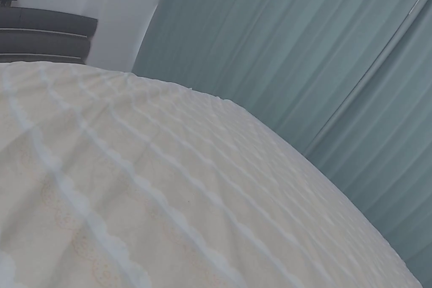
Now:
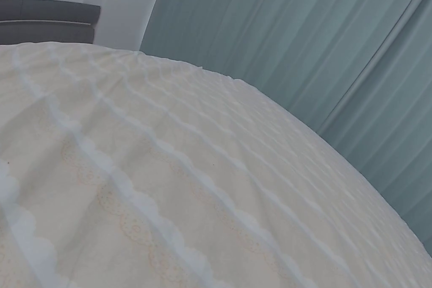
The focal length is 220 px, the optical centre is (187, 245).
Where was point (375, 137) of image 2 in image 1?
[360, 158]
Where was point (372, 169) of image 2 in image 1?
[357, 188]
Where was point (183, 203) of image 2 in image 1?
[154, 245]
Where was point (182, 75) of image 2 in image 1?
[170, 98]
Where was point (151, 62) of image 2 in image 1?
[140, 85]
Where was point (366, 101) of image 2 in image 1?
[352, 121]
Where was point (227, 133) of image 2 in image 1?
[207, 164]
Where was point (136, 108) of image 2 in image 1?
[118, 140]
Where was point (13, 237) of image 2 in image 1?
out of view
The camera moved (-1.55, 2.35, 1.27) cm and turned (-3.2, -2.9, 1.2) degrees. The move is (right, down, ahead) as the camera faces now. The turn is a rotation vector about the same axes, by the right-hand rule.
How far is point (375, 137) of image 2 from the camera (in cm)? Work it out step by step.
Same point in image 1: (360, 158)
Lens distortion: too large to triangulate
Estimated depth ≈ 90.1 cm
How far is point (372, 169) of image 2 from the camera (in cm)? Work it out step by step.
Same point in image 1: (357, 188)
Lens distortion: too large to triangulate
Estimated depth ≈ 98.1 cm
